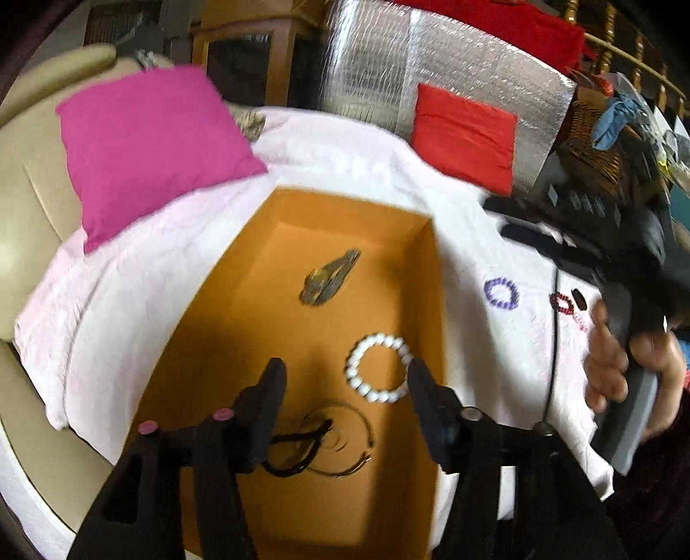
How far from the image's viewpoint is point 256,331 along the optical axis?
0.788ft

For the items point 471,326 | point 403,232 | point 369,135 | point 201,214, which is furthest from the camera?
point 369,135

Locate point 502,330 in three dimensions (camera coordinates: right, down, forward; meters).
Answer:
(0.194, 0.043, 0.282)

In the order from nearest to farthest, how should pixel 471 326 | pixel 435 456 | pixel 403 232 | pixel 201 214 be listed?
pixel 435 456
pixel 471 326
pixel 403 232
pixel 201 214

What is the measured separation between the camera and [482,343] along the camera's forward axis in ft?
0.872

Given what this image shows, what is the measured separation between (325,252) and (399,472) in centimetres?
25.4

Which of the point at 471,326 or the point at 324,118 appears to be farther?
the point at 324,118

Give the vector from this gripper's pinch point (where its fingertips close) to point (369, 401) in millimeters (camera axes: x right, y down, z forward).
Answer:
(21, 54, 78)

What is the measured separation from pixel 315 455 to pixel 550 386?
0.278m

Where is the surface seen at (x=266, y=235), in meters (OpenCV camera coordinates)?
(-0.098, -0.075, 0.315)

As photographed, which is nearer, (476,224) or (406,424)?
(406,424)

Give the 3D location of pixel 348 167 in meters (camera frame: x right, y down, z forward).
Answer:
(0.009, -0.291, 0.552)

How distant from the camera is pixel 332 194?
309 millimetres

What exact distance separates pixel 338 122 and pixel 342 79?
41.6 centimetres

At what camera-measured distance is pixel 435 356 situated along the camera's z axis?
0.657 ft

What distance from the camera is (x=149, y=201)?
329 millimetres

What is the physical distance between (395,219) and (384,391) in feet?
0.682

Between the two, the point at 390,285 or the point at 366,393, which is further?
the point at 390,285

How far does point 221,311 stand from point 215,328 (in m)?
0.018

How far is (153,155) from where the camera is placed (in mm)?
312

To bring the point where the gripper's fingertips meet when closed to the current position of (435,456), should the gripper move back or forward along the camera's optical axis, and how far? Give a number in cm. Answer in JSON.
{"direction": "back", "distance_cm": 6.0}

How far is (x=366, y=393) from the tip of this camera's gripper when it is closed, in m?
0.094

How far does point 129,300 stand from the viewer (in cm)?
24.0

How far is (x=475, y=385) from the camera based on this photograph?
0.231 m

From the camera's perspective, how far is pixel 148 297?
0.807ft

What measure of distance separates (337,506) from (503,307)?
30.3 cm

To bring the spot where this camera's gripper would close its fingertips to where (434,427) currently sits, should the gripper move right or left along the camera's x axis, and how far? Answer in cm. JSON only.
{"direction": "right", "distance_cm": 2.9}
